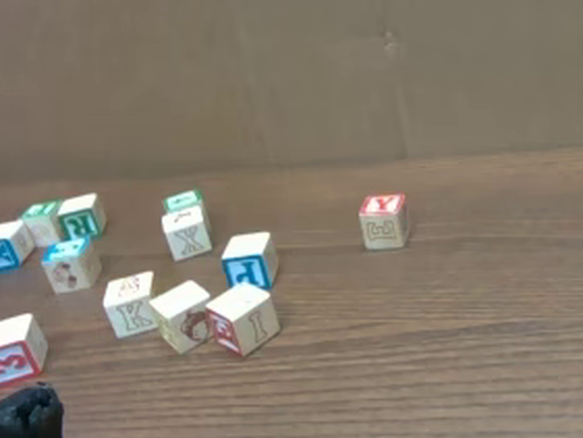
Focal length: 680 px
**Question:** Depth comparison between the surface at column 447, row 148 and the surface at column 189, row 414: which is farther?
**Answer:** the surface at column 447, row 148

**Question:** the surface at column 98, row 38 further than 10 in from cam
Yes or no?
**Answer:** yes

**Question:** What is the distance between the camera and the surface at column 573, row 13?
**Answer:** approx. 20.8 in

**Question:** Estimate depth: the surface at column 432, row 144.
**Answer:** approx. 25.0 in

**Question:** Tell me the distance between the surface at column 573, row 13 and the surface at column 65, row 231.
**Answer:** approx. 19.1 in

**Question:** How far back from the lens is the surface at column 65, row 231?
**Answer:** approx. 25.5 in

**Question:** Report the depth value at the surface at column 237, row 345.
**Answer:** approx. 17.0 in

